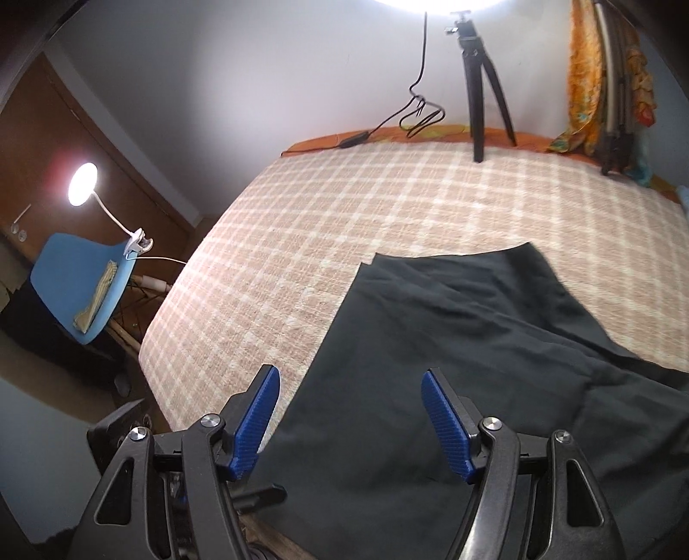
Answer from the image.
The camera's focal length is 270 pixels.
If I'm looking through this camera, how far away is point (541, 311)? Maybe 6.4 in.
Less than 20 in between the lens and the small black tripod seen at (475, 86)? yes
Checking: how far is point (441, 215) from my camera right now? I'd say 11.0 in.
